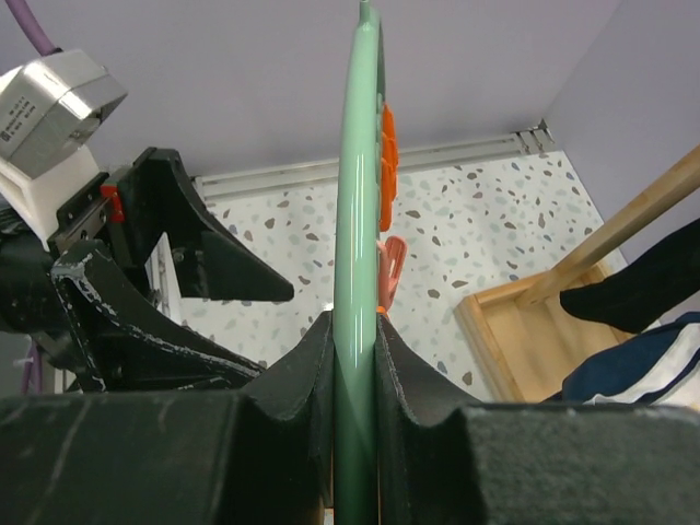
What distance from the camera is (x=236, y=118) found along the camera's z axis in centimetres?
65.0

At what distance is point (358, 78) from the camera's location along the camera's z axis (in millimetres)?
151

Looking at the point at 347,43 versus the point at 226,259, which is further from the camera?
the point at 347,43

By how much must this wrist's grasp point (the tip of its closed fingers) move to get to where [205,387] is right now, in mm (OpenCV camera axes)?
(-72, 39, 56)

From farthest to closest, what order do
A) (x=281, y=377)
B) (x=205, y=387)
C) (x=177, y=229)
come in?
1. (x=177, y=229)
2. (x=205, y=387)
3. (x=281, y=377)

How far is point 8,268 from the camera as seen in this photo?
0.19m

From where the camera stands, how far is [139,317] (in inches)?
6.90

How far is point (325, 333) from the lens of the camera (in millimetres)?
121

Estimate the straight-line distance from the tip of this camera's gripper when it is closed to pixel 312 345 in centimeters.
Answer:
4.0

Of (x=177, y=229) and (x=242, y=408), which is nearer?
(x=242, y=408)

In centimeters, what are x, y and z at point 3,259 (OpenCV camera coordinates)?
(-16.2, -0.4, 19.4)

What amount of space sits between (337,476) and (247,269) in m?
0.20

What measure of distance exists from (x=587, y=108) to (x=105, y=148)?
30.87 inches

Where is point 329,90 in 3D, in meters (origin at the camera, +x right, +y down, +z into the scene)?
(-0.044, -0.270, 0.647)

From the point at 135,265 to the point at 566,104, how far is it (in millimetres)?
799

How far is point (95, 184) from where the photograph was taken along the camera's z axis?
0.692 ft

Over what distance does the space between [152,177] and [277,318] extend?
1.233ft

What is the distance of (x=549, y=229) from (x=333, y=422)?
702 millimetres

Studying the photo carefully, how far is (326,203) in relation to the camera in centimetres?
69.3

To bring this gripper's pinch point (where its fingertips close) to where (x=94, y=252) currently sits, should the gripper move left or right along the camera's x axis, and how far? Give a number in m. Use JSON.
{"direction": "left", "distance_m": 0.100}

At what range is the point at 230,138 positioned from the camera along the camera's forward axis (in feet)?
2.23

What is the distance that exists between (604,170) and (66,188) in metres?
0.77

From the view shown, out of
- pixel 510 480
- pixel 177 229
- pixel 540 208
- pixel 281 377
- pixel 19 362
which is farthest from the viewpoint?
pixel 540 208

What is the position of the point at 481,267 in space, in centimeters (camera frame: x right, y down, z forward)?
(19.3, -0.3, 67.3)

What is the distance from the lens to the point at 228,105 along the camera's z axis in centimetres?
62.2

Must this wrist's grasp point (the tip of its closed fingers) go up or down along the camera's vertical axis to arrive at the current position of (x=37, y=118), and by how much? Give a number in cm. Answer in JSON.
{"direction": "up", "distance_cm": 7.3}

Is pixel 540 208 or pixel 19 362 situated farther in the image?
pixel 540 208
